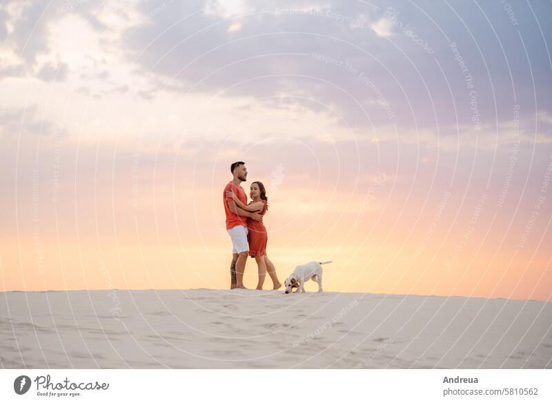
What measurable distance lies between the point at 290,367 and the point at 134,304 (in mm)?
4454

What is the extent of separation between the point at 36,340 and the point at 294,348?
12.5ft

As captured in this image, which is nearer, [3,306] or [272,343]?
[272,343]

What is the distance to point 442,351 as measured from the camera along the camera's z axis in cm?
1019

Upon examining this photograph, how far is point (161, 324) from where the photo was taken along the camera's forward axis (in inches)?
436

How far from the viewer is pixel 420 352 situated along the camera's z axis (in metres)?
10.1

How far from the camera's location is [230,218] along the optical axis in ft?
53.1

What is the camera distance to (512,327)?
37.7 feet

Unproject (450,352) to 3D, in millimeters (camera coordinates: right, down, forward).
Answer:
(2661, 2289, 10188)

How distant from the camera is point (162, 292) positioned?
14.1 m

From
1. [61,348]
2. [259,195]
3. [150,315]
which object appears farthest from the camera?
[259,195]

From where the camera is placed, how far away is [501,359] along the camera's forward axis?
10.1 meters

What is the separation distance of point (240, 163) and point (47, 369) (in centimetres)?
821

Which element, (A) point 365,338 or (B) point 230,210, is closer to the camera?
(A) point 365,338

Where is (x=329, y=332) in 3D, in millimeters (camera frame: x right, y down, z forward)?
(859, 2095, 10758)

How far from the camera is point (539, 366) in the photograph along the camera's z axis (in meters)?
9.84

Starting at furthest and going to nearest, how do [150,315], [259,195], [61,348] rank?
[259,195] → [150,315] → [61,348]

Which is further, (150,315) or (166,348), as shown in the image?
(150,315)

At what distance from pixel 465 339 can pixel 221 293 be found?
5070 mm

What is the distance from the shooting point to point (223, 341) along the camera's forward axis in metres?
10.3

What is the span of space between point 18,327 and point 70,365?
2.20 m

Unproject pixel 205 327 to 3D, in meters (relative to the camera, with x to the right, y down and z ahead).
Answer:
(-1.15, 2.06, 10.98)

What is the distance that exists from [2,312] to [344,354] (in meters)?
6.29
